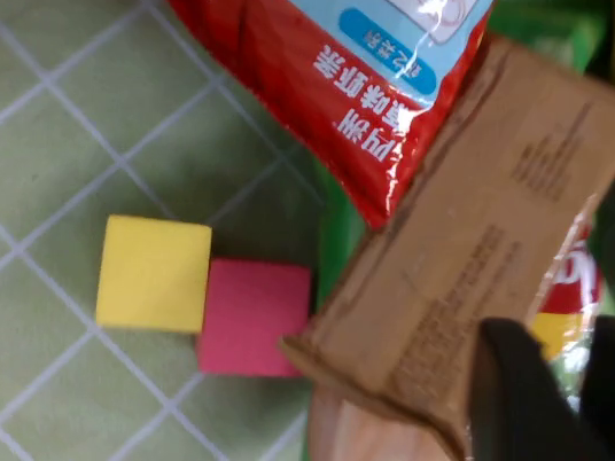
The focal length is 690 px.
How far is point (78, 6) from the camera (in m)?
0.270
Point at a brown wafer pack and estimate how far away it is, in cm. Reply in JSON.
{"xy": [473, 266], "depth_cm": 20.2}
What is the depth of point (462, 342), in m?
0.197
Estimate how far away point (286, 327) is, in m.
0.237
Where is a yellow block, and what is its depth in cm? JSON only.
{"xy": [152, 271], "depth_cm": 23.1}
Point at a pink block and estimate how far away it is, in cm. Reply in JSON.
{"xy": [255, 315], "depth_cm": 23.6}
